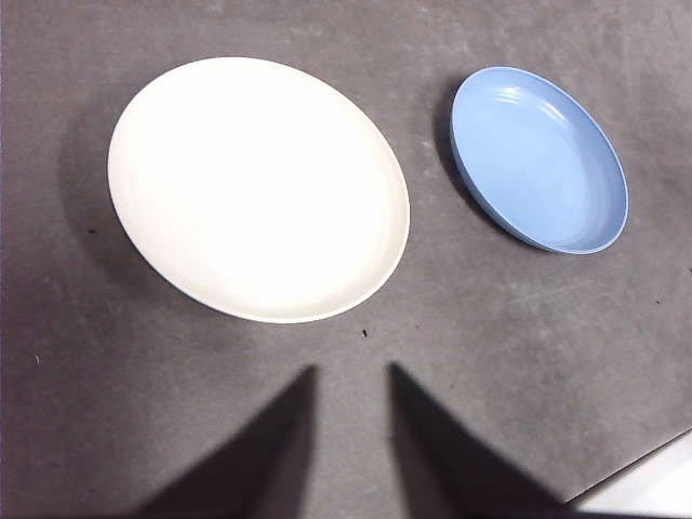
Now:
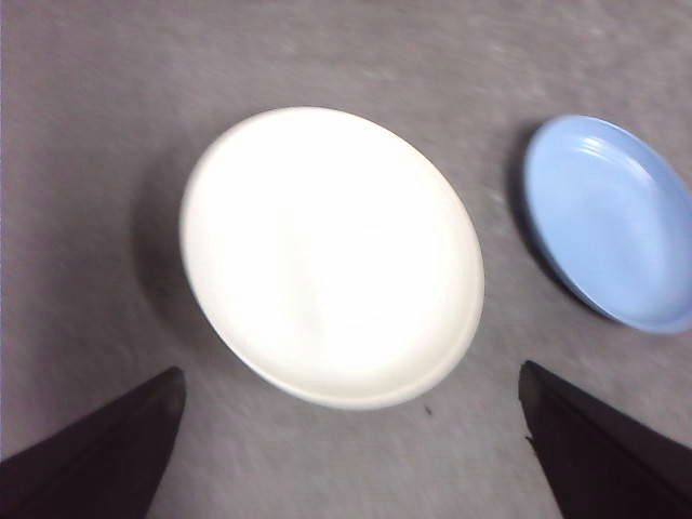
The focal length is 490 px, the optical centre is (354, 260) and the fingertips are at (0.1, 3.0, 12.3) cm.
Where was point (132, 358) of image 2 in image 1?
[63, 292]
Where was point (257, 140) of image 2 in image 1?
[184, 85]
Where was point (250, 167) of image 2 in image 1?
[178, 112]
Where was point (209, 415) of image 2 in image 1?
[144, 343]
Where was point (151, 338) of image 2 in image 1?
[82, 273]
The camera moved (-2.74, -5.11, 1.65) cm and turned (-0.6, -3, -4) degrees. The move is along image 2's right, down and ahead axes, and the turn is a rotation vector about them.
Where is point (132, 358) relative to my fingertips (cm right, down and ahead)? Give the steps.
In image 1: (63, 292)
Lens distortion: small
Corrected for the turn = (63, 292) rotated by (0.6, 3, 4) degrees = (95, 267)
Parallax in y = 267 - 358 = -91 px
Pixels from centre = 267 - 260 = 7 px
Depth = (focal length * move down - pixels from centre * move ahead) / parallax = (490 * (-5.11) - 7 * 1.65) / (-91) = (-2503.9 - 11.55) / (-91) = -2515.45 / (-91) = 27.6 cm
Right of the camera = (x - centre x) * depth / focal length = (132 - 354) * 27.6 / 490 = -12.5 cm
Down from the camera = (y - centre y) * depth / focal length = (358 - 260) * 27.6 / 490 = 5.5 cm
From the fingertips = (right, down, depth) - fingertips = (-12.5, 5.5, 27.6) - (0.1, 3.0, 12.3) = (-12.6, 2.5, 15.3) cm
Between the fingers? no
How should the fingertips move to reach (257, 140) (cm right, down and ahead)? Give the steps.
In image 1: (184, 85)
Lens distortion: small
Corrected for the turn = (184, 85) rotated by (0.6, 3, 4) degrees = (224, 72)
Parallax in y = 72 - 140 = -68 px
Pixels from centre = 72 - 260 = -188 px
Depth = (focal length * move down - pixels from centre * move ahead) / parallax = (490 * (-5.11) - (-188) * 1.65) / (-68) = (-2503.9 - (-310.2)) / (-68) = -2193.7 / (-68) = 32.3 cm
Right of the camera = (x - centre x) * depth / focal length = (257 - 354) * 32.3 / 490 = -6.4 cm
Down from the camera = (y - centre y) * depth / focal length = (140 - 260) * 32.3 / 490 = -7.9 cm
From the fingertips = (right, down, depth) - fingertips = (-6.4, -7.9, 32.3) - (0.1, 3.0, 12.3) = (-6.5, -10.9, 20.0) cm
Between the fingers? no
